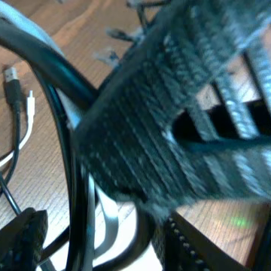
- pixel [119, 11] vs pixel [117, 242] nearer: pixel [117, 242]
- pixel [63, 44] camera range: 261 millimeters
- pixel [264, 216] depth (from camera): 409 millimeters
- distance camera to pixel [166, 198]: 42 millimeters
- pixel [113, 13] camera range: 306 millimeters
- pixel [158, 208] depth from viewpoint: 43 millimeters
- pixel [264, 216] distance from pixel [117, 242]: 262 millimeters
